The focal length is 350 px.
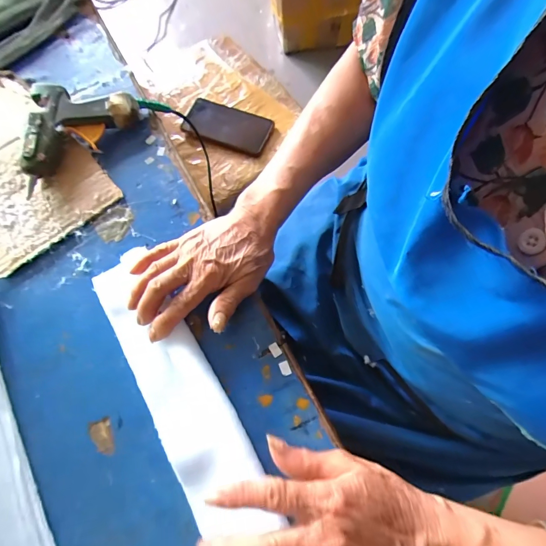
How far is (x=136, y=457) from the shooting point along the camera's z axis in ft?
0.974

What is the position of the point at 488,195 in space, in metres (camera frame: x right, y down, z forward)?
(0.110, -0.040, 0.177)

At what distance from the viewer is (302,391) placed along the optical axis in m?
0.305

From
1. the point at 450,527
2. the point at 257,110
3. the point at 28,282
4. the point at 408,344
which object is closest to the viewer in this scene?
the point at 450,527

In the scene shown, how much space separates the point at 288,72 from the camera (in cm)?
122.7

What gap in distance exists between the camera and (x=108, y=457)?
0.298 meters

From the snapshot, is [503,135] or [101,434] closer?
[503,135]

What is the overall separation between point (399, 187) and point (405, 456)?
302mm

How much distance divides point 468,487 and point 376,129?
1.275 feet

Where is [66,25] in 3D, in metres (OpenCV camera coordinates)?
(-0.280, -0.337, 0.471)

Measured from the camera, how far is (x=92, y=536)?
27.9 centimetres

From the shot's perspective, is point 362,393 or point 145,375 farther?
point 362,393

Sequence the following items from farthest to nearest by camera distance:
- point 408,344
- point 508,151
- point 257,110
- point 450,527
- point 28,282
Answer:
point 257,110 → point 28,282 → point 408,344 → point 450,527 → point 508,151

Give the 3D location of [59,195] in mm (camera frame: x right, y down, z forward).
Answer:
(-233, -85, 377)

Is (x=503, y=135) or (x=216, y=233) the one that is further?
(x=216, y=233)

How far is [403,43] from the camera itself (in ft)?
0.688

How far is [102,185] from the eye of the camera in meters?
0.377

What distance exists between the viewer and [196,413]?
0.295 metres

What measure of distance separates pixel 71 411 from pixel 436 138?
35.5 centimetres

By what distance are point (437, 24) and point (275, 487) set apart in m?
0.282

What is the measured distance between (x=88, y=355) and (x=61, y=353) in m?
0.028

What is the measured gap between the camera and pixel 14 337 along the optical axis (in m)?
0.336

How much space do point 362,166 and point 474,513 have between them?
35.7cm
